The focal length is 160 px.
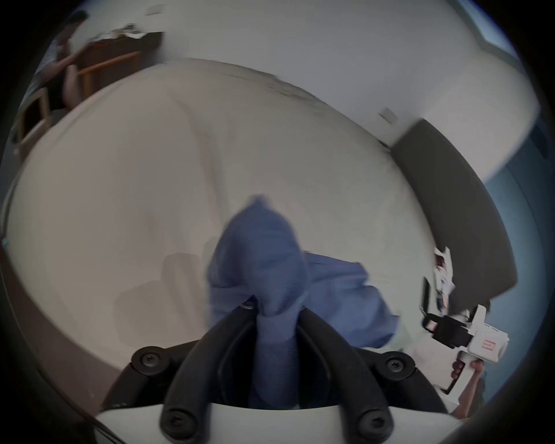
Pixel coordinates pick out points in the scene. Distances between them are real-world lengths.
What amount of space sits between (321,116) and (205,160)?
2.516 ft

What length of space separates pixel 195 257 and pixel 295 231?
174mm

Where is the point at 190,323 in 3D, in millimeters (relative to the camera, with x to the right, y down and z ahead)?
(-109, 126, 162)

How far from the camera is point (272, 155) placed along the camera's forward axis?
0.383 m

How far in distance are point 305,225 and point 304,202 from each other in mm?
55

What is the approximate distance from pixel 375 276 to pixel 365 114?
1.360 meters

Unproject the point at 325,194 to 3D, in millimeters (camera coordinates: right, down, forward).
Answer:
(120, -71, 395)

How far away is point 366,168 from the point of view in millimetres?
639

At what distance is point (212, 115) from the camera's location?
37.9 centimetres

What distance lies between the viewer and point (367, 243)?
1.231ft

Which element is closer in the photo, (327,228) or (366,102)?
(327,228)

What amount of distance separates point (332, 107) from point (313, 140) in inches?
34.63

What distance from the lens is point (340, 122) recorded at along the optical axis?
2.861ft

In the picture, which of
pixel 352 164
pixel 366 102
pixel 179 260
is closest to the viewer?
pixel 179 260

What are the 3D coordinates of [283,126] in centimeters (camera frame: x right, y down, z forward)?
(1.8, -32.3, 49.4)

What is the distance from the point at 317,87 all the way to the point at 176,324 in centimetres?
145.2

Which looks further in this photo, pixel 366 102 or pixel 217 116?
pixel 366 102

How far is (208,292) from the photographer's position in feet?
0.628

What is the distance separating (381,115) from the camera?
1.034m

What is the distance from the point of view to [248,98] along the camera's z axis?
53.2cm

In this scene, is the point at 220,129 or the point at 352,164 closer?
the point at 220,129

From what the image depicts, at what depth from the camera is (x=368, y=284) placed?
31.3 cm

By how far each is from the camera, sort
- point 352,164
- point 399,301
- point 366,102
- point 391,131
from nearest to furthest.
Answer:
1. point 399,301
2. point 352,164
3. point 366,102
4. point 391,131
